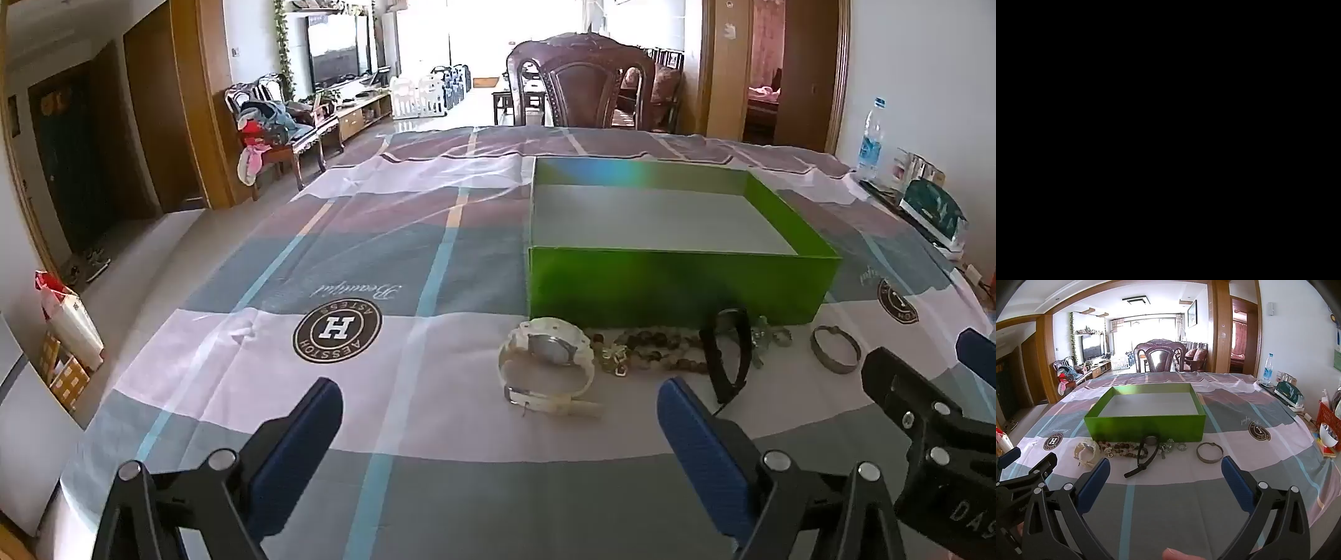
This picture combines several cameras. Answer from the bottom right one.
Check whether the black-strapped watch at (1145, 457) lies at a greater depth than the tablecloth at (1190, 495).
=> yes
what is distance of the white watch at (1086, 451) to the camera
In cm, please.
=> 27.3 centimeters
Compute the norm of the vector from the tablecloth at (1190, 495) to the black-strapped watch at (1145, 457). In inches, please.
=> 4.7 inches
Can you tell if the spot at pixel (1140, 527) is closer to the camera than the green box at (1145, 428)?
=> yes
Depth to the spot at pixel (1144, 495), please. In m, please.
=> 0.194 meters
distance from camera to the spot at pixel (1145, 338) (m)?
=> 4.865 meters
